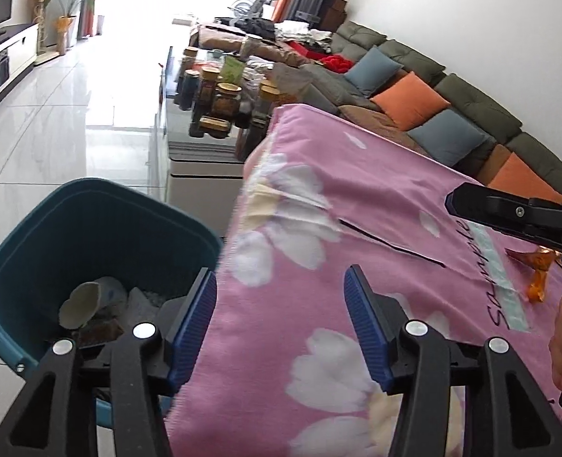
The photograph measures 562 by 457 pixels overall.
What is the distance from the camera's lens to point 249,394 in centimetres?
11.9

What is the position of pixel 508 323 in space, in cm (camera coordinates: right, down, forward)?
(22.4, 10.2, 21.5)

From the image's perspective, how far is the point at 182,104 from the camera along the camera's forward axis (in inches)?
37.53

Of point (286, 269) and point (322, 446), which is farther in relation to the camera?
point (286, 269)

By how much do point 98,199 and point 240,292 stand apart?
0.504ft

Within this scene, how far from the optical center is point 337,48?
2.24 m

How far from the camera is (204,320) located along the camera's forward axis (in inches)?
3.93

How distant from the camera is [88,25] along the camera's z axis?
1.96 meters

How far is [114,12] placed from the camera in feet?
8.78

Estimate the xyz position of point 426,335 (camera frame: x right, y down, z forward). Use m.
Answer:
(0.041, 0.032, 0.073)

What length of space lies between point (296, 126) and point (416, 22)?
2.42 metres

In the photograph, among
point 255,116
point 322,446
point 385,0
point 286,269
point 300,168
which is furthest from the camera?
point 385,0

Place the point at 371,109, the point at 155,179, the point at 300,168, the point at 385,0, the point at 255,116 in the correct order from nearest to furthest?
the point at 300,168 → the point at 255,116 → the point at 155,179 → the point at 371,109 → the point at 385,0

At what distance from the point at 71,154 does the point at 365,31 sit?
8.039 feet

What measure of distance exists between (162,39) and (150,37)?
0.569ft

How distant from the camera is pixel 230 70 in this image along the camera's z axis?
0.94m

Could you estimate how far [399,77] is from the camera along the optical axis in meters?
1.71

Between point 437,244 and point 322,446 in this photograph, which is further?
point 437,244

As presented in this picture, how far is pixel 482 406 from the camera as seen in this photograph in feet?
0.17

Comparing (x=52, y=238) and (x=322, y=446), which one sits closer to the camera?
(x=322, y=446)

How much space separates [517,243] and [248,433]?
43.7 cm

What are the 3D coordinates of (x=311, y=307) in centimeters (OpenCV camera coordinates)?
(1.8, 4.7, 16.7)

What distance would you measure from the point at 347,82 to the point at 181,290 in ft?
6.68
